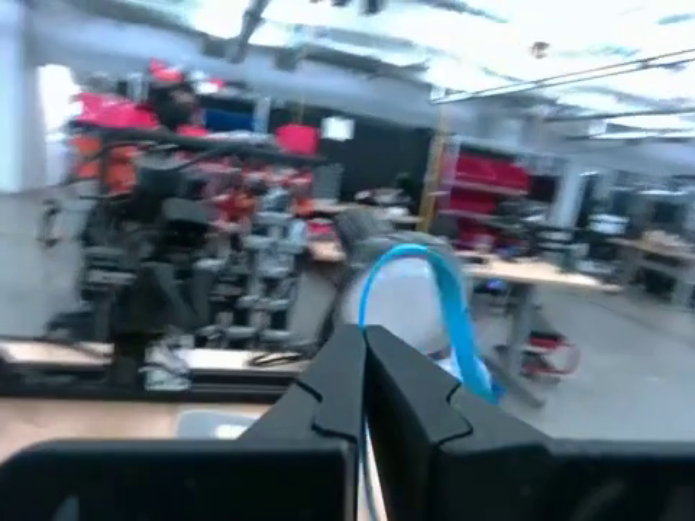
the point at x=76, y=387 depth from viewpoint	60 cm.
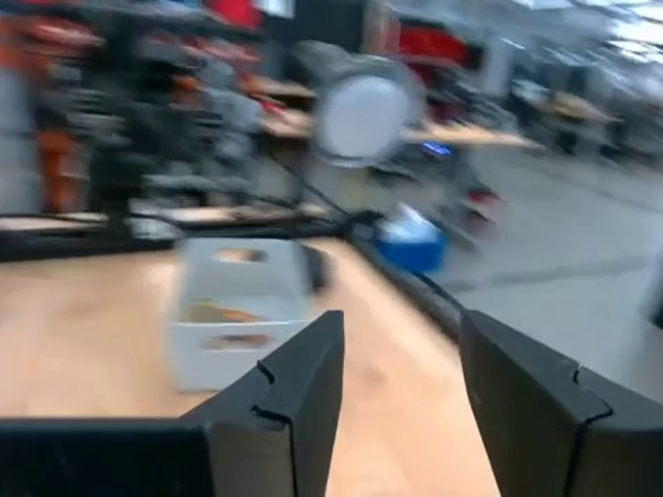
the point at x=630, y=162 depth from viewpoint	524 cm.
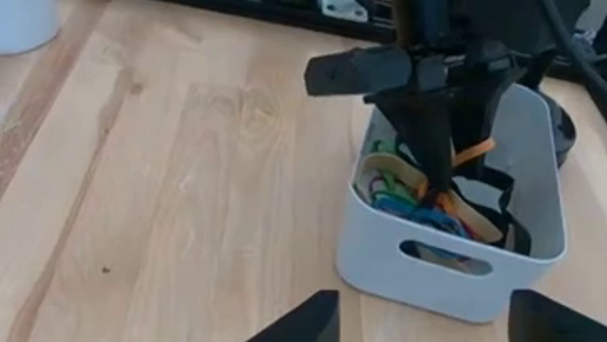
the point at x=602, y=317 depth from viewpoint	37 cm.
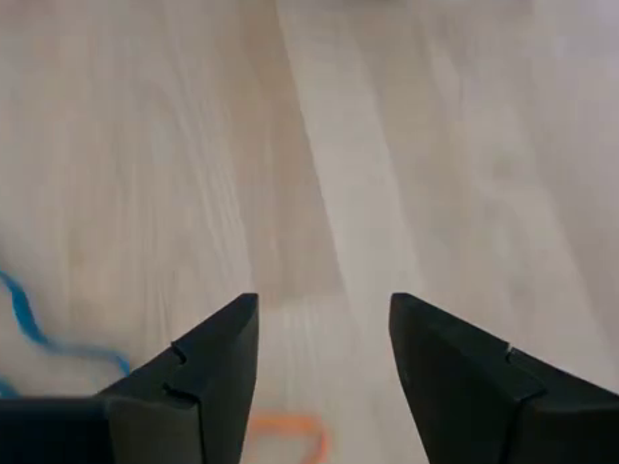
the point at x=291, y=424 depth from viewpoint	21 cm.
